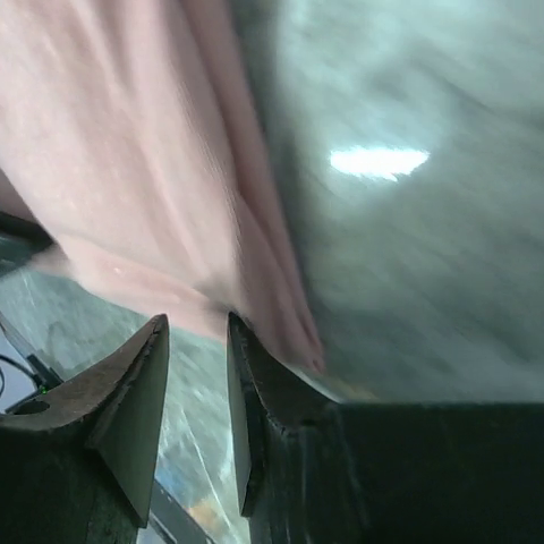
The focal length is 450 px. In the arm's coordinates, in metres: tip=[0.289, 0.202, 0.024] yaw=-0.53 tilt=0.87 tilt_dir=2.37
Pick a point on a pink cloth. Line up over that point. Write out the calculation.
Pink cloth: at (109, 107)
Where the gripper would land: (217, 312)
Error right in the picture: about -0.047 m
Error up in the picture: about 0.059 m
Picture right, in the arm's axes = (cos(yaw), sin(yaw)) = (cos(-0.53), sin(-0.53)) = (0.863, -0.506)
Picture up, in the arm's axes = (-sin(yaw), cos(yaw)) = (0.506, 0.863)
Move = error right * picture right + error up * picture up = -0.047 * (0.863, -0.506) + 0.059 * (0.506, 0.863) = (-0.011, 0.075) m
New position = tip + move = (0.289, 0.202) + (-0.011, 0.075) = (0.278, 0.277) m
Distance to move = sqrt((-0.011)^2 + 0.075^2) = 0.076 m
Lined up already (within 0.02 m)? 0.076 >= 0.02, so no
